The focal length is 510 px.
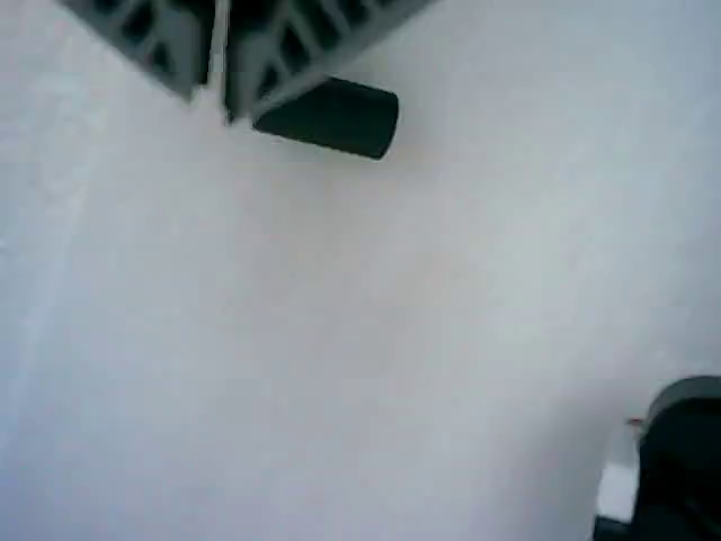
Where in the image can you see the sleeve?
(332, 116)

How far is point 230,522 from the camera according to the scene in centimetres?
26.6
